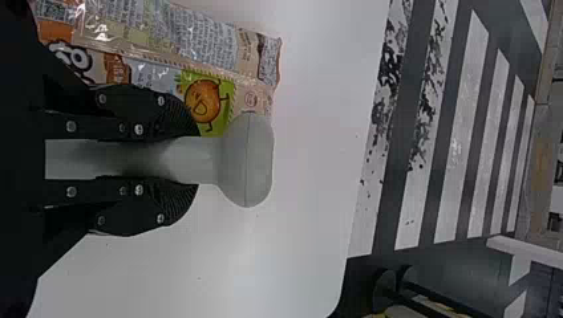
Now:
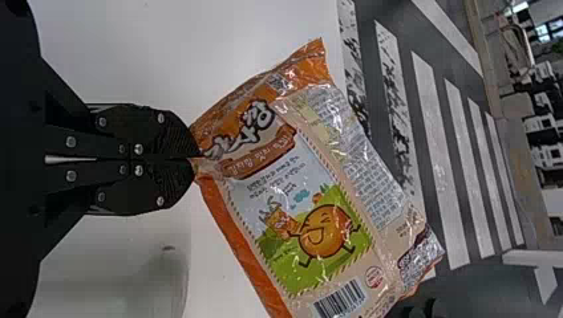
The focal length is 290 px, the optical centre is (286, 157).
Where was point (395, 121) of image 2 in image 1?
[426, 89]
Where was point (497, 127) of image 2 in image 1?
[534, 113]
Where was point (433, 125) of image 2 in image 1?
[466, 100]
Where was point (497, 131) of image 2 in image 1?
[533, 117]
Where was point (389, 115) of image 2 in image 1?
[422, 82]
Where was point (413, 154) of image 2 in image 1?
[435, 128]
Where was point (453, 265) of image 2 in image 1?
[437, 240]
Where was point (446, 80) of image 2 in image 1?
[500, 51]
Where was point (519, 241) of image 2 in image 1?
[510, 229]
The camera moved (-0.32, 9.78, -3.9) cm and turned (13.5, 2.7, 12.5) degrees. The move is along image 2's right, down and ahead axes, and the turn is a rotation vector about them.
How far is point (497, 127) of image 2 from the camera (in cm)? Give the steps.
In image 1: (534, 113)
Lens distortion: small
Corrected for the turn = (534, 113) rotated by (-13.5, -2.7, -12.5) degrees = (498, 134)
Disparity in y = 134 - 127 = 7 px, too small to triangulate
Estimated depth ~ 527.3 cm
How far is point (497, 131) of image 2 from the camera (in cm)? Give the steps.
In image 1: (533, 117)
Lens distortion: small
Corrected for the turn = (533, 117) rotated by (-13.5, -2.7, -12.5) degrees = (499, 137)
Disparity in y = 137 - 131 = 6 px, too small to triangulate
Estimated depth ~ 521.3 cm
